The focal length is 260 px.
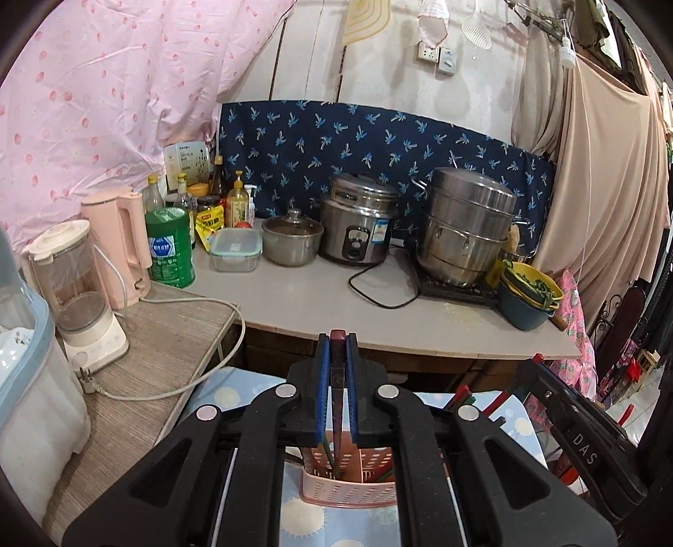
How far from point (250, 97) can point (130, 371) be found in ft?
3.552

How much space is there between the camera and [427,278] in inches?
28.75

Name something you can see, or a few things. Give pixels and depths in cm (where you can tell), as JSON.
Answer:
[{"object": "blender", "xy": [80, 295]}, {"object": "rice cooker", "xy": [358, 227], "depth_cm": 73.3}, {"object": "steamer pot", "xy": [467, 227], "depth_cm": 61.8}, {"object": "pink perforated utensil basket", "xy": [349, 495], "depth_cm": 21.3}, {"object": "plastic bin", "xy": [25, 400]}, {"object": "dark red chopstick", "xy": [337, 457]}]

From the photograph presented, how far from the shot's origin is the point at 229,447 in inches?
2.15

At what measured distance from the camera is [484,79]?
76.1 centimetres

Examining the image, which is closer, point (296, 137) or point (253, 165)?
point (296, 137)

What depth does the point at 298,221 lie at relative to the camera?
74.2 cm

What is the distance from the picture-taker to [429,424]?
5.4 cm

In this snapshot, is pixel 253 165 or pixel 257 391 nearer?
pixel 257 391

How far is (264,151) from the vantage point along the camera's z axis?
925 mm

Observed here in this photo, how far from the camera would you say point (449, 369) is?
0.708 metres

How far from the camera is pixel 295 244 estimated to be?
0.720m

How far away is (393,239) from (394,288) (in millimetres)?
398

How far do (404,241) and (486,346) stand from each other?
0.610 meters

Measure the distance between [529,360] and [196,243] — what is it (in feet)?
2.978

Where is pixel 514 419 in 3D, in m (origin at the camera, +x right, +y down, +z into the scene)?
(0.372, 0.309, 0.385)

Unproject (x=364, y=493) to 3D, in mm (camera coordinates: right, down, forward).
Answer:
(30, 245, 209)

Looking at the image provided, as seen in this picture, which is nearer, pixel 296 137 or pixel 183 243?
pixel 183 243
